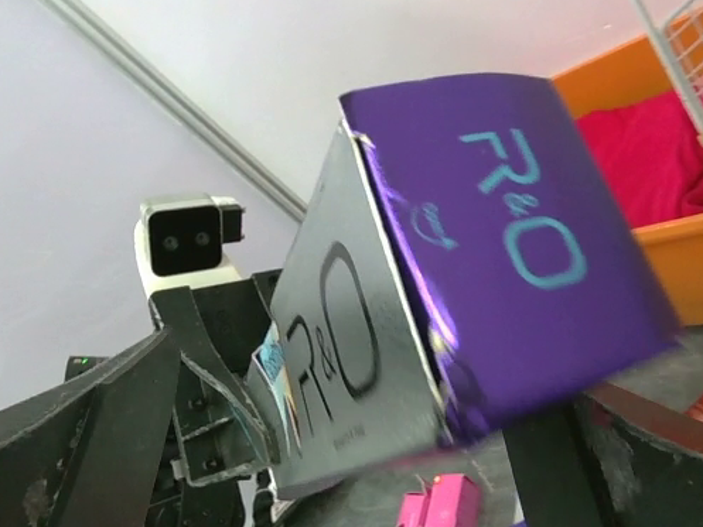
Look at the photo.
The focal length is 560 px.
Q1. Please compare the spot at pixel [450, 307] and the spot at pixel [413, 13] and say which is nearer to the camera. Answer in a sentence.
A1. Of the spot at pixel [450, 307] and the spot at pixel [413, 13], nearest the camera position is the spot at pixel [450, 307].

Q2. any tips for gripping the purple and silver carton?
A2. Grip lightly so it doesn't crush.

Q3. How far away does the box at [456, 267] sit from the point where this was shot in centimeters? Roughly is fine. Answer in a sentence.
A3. The camera is separated from the box at [456, 267] by 7 centimeters.

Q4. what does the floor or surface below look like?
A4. It's a dull grey surface next to a plain pale wall.

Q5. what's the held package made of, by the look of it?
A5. It looks like thin printed cardboard with a shiny finish.

